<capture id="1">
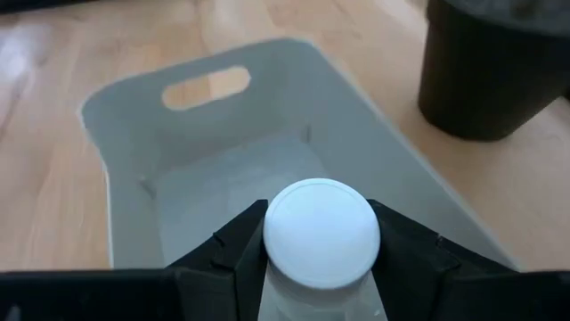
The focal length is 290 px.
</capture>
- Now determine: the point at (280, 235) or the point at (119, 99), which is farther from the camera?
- The point at (119, 99) sits farther back.
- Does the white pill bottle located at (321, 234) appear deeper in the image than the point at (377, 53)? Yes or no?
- no
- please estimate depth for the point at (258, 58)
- 18.0 centimetres or so.
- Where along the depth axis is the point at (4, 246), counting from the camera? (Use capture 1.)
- I'd say 18.9 centimetres.
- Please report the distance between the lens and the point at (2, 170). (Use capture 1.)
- Approximately 22.9 centimetres.
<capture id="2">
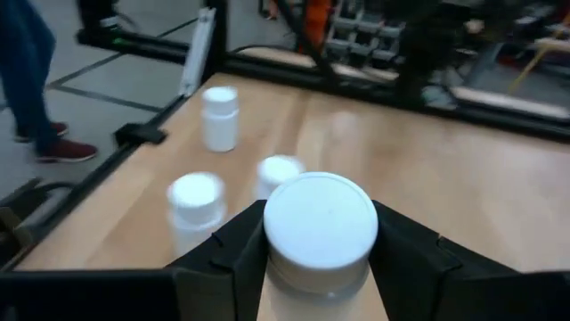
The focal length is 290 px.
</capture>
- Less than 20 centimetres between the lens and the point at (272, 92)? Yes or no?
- no
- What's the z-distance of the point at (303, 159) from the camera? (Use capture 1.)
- I'd estimate 21.9 centimetres.
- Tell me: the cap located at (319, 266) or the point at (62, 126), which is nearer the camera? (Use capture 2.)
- The cap located at (319, 266) is nearer the lens.
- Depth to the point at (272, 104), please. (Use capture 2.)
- The point at (272, 104) sits about 46.5 centimetres away.
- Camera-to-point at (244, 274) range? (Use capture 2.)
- It's about 6.9 centimetres away.
